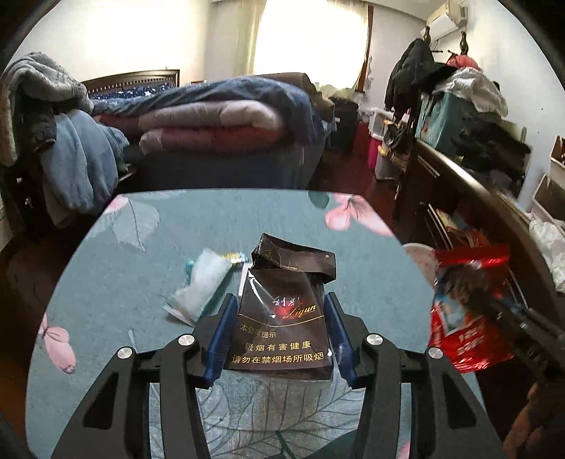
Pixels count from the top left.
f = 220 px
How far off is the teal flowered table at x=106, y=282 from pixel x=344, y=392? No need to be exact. 310 mm
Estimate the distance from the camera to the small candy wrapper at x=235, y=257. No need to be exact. 271 mm
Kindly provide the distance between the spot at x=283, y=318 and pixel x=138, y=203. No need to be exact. 410 mm
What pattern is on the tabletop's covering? Pink flowers and pale leaves
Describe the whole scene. A table with a teal covering stands in a lived-in room, and a dark brown packet is between the black gripper fingers in front of it. A whitish crumpled wrapper lies on the table, and a shiny red packet is at the right beside another black gripper. Behind the table are folded bedding, a bright curtained window, and clothes piled or hung on both sides.
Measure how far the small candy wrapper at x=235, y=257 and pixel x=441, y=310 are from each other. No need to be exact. 238 mm
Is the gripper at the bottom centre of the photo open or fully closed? Partly open, around a packet
